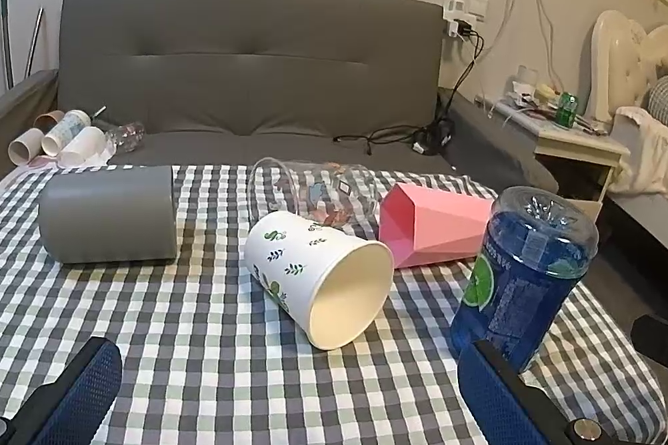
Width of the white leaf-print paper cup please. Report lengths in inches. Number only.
2.4
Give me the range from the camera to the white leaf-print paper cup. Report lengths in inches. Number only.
10.4
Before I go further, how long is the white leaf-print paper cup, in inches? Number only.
3.8
